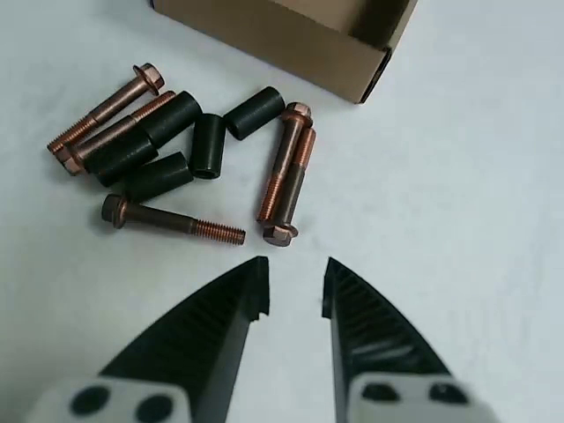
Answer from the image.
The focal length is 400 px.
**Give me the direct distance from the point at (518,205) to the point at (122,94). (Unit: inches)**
It comes to 9.5 in.

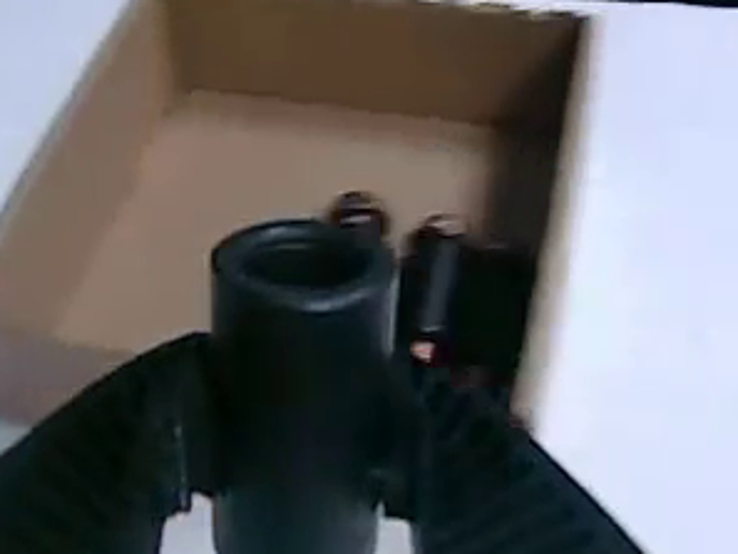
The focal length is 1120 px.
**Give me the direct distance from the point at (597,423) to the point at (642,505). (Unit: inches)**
It comes to 1.0 in.

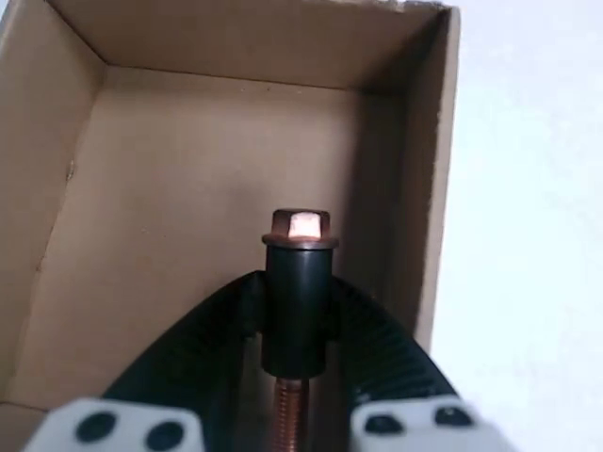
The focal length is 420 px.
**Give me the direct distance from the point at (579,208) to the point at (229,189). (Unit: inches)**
It comes to 5.5 in.

